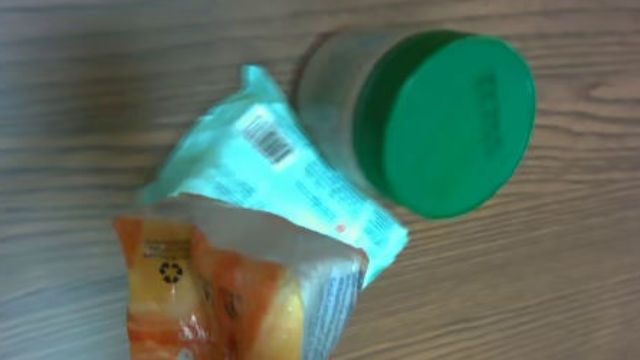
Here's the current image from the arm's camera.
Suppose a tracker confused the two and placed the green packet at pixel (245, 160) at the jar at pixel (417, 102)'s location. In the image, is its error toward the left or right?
Right
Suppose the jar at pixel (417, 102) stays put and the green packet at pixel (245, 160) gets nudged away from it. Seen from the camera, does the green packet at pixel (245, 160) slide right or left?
Left
